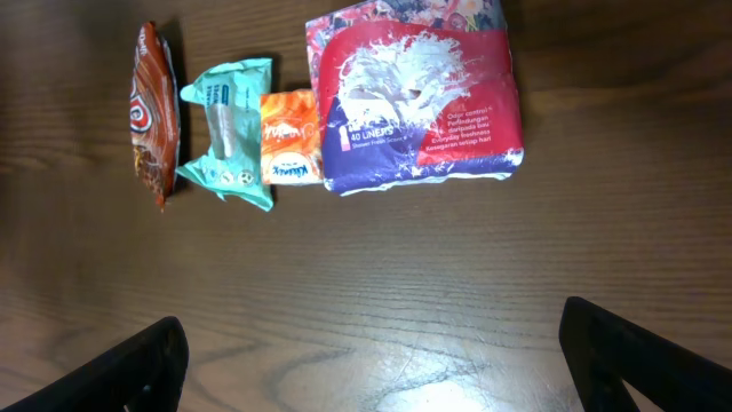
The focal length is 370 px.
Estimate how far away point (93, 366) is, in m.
0.070
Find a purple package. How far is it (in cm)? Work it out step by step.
Pixel: (410, 57)
Edge pixels: (317, 101), (514, 82)
Span in pixels = √((514 - 317)² + (101 - 82)²) = 198 px
Actual span ≈ 12.6 cm
Depth = focal length × actual span / span in pixels = 370 × 12.6 / 198 = 23.5 cm
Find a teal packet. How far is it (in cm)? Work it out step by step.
Pixel: (227, 89)
Edge pixels: (224, 63), (225, 195)
Span in pixels = √((225 - 224)² + (195 - 63)²) = 132 px
Actual span ≈ 11.0 cm
Depth = focal length × actual span / span in pixels = 370 × 11.0 / 132 = 30.8 cm
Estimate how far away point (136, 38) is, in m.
0.378
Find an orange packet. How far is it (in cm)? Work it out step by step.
Pixel: (291, 132)
Edge pixels: (291, 93), (291, 184)
Span in pixels = 184 - 93 = 91 px
Actual span ≈ 7.2 cm
Depth = focal length × actual span / span in pixels = 370 × 7.2 / 91 = 29.3 cm
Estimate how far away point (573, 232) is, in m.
0.254
